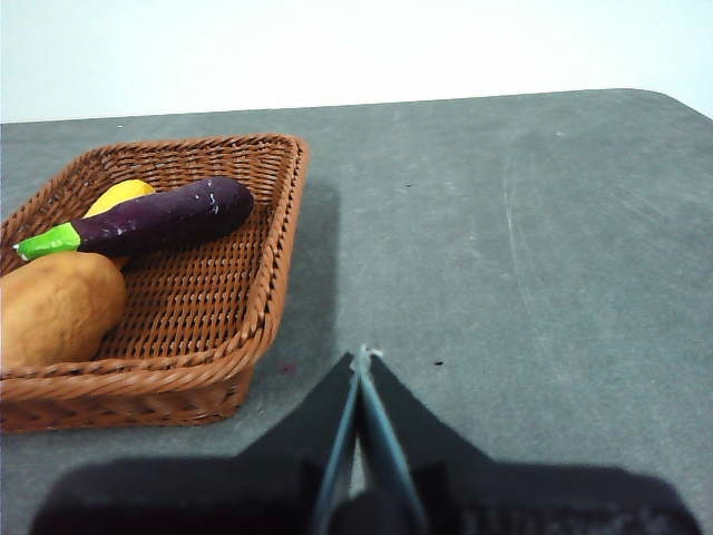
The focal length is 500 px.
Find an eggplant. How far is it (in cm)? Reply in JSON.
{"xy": [157, 219], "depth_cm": 33.8}
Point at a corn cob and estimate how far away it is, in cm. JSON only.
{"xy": [120, 197], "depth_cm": 36.9}
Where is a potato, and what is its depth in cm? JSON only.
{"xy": [56, 309], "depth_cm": 25.7}
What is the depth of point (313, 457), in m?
0.08
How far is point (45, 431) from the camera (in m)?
0.27
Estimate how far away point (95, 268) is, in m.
0.28
